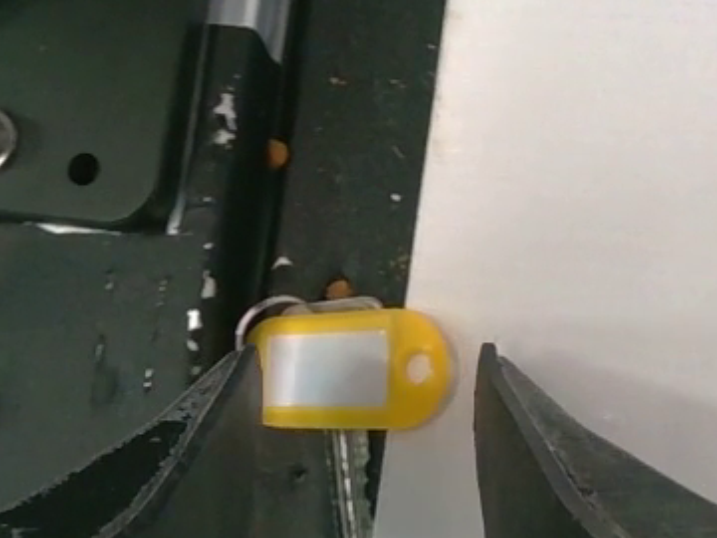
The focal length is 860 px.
Query: Is the surface at (x=6, y=451) out past 10 cm from the camera? True or false?
Result: True.
Query: Is the surface at (x=110, y=277) out past 8 cm from the camera? True or false?
Result: True.
Query: Is the surface at (x=363, y=122) out past 40 cm from the camera? True or false?
Result: False.
Query: Is the surface at (x=459, y=391) out past 30 cm from the camera? True or false?
Result: False.
Query: Is the surface at (x=24, y=385) out past 41 cm from the camera? True or false?
Result: False.
